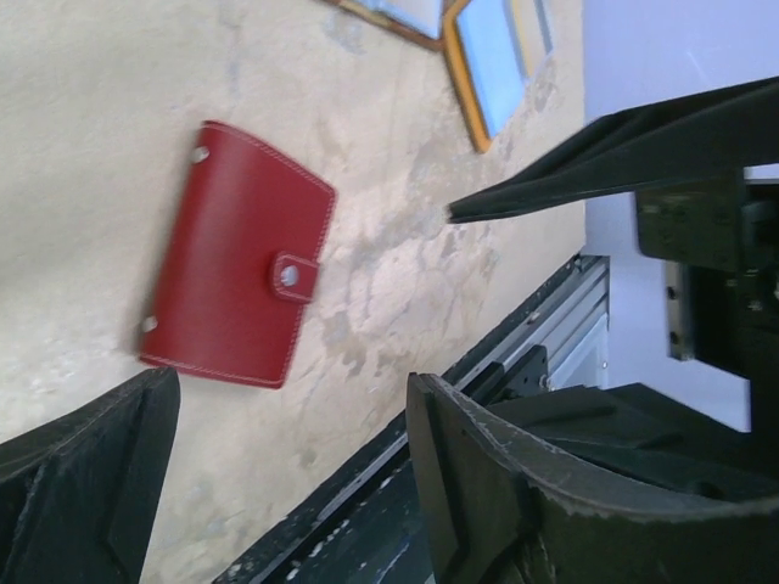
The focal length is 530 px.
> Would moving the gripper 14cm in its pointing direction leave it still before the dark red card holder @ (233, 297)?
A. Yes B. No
B. No
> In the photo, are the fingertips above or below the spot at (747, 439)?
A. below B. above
B. above
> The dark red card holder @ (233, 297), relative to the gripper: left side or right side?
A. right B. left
B. left
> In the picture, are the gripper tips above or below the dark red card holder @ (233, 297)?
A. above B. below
B. below
